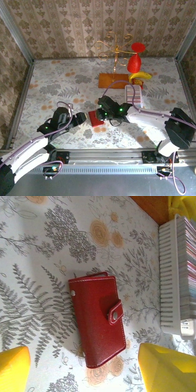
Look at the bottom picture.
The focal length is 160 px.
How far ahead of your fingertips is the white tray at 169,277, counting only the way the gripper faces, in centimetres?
24.5
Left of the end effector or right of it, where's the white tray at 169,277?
right
